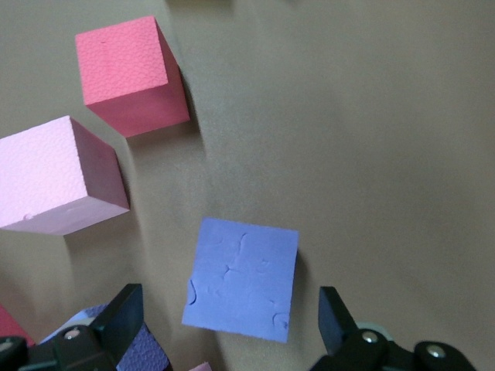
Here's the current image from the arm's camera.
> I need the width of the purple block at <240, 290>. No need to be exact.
I'd say 6 centimeters.
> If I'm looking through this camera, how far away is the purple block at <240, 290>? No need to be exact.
17 centimeters, roughly.
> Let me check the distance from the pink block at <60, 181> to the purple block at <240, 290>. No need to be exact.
It's about 13 centimeters.
